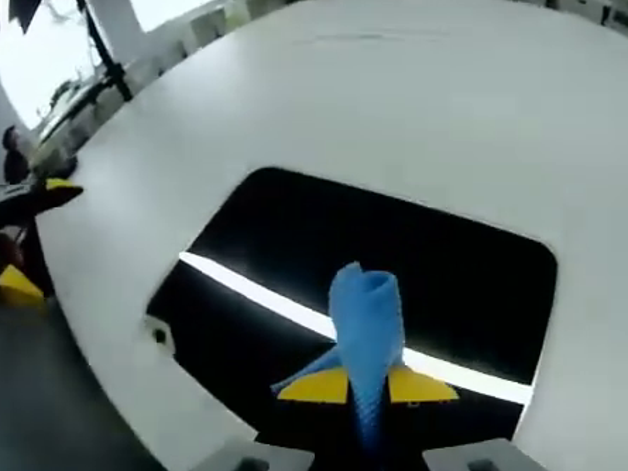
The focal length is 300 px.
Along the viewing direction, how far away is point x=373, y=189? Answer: 8.0 inches
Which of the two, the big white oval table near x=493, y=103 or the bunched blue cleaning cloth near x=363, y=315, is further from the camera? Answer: the big white oval table
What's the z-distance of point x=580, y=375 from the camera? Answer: 3.7 inches
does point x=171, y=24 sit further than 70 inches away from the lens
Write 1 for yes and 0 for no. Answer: 1
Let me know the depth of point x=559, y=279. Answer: 5.0 inches
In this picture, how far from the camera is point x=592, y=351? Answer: 3.8 inches
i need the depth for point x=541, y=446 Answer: 3.2 inches
